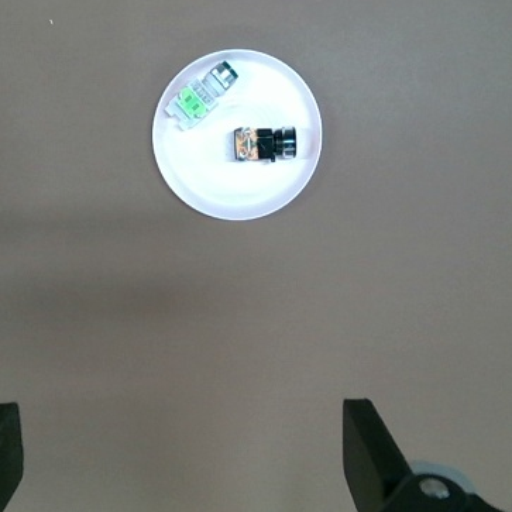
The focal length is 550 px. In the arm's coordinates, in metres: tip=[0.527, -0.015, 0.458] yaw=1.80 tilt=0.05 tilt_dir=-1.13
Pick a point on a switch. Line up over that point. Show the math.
Switch: at (264, 144)
Going straight down, the gripper lands at: (225, 214)
Error right in the picture: about 0.044 m
Error up in the picture: about 0.077 m
Picture right, in the arm's axes = (cos(yaw), sin(yaw)) = (cos(1.80), sin(1.80)) = (-0.227, 0.974)
Picture up, in the arm's axes = (-sin(yaw), cos(yaw)) = (-0.974, -0.227)
Move = error right * picture right + error up * picture up = 0.044 * (-0.227, 0.974) + 0.077 * (-0.974, -0.227) = (-0.085, 0.025) m
Goal = tip + move = (0.527, -0.015) + (-0.085, 0.025) = (0.442, 0.010) m
Length of the move = sqrt((-0.085)^2 + 0.025^2) = 0.089 m
Already lined up (within 0.02 m)? 0.089 >= 0.02, so no
